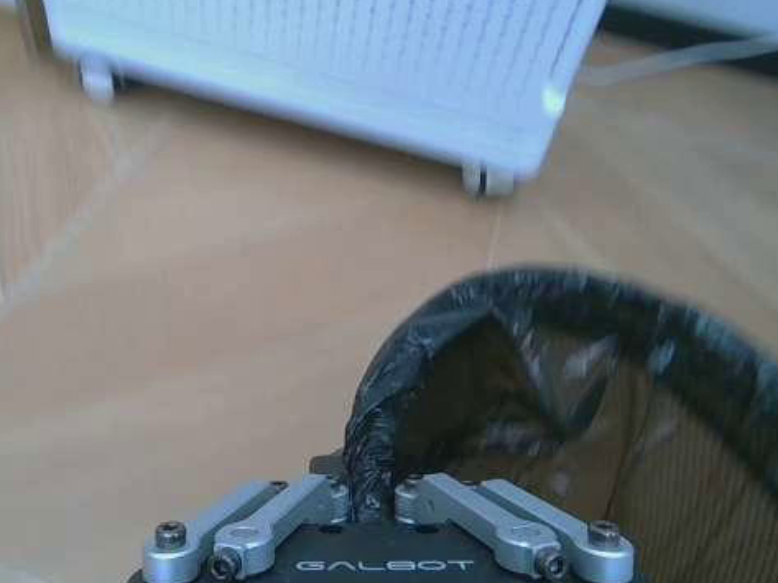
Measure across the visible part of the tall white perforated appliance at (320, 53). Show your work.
Real size ≈ 55.4 cm
Opposite edges: (60, 53), (581, 53)
Size in pixels = 581 − 60 = 521 px
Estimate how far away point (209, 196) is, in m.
0.680
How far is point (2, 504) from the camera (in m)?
0.452
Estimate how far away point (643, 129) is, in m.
0.870
